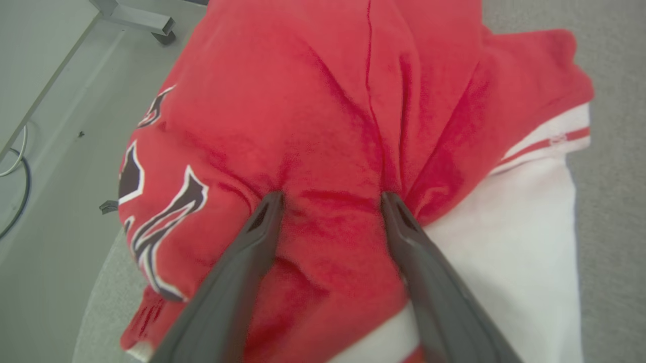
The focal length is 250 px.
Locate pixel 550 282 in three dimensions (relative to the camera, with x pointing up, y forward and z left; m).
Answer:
(-0.041, 0.105, -0.102)

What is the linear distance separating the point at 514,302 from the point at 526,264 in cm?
1.8

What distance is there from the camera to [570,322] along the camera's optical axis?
0.101 m

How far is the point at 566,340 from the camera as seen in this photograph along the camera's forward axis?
0.099 m

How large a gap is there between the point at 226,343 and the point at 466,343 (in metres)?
0.056

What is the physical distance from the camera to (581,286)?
0.342 feet

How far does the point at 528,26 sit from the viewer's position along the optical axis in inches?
5.76

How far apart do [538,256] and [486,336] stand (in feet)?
0.266

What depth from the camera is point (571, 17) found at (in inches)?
5.84

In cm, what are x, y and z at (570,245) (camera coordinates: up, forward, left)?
(-2.5, 10.7, -11.5)

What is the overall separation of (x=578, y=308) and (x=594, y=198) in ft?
0.180

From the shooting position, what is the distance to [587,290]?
0.104 metres

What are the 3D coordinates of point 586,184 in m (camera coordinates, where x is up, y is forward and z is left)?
(0.004, 0.116, -0.133)

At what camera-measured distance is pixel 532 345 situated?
10.0 centimetres

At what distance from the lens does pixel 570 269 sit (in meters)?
0.105

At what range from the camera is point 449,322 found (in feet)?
0.194
